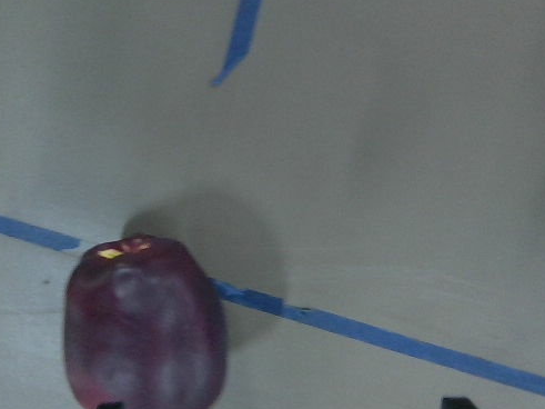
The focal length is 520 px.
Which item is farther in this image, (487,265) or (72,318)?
(487,265)

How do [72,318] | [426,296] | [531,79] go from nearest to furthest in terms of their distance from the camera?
[72,318] → [531,79] → [426,296]

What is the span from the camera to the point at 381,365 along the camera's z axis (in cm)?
26.9

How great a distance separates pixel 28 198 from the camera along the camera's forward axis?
0.860 ft

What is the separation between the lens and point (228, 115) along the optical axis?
0.25 meters

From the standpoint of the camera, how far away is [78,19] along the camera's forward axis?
0.24 m

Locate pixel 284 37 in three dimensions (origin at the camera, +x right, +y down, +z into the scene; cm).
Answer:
(0.5, -7.7, 24.2)

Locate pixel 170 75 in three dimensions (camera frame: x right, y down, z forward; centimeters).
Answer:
(-4.9, -6.2, 24.7)

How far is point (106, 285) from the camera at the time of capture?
0.21 meters

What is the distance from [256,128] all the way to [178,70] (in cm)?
4.6

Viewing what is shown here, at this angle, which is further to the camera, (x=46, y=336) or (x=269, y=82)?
(x=46, y=336)

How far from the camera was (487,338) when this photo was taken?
0.26 m

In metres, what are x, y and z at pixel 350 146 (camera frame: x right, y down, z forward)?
(0.037, -0.028, 0.249)

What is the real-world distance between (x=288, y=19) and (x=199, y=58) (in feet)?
0.15

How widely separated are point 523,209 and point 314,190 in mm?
98

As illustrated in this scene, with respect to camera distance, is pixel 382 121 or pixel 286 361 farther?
pixel 286 361

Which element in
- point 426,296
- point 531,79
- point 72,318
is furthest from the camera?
point 426,296

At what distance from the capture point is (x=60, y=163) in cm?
25.8

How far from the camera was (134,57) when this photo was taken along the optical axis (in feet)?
0.81

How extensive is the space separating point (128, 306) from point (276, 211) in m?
0.09

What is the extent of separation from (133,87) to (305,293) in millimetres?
133

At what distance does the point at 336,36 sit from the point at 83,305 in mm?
164

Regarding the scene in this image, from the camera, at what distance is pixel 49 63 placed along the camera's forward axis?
0.817 ft
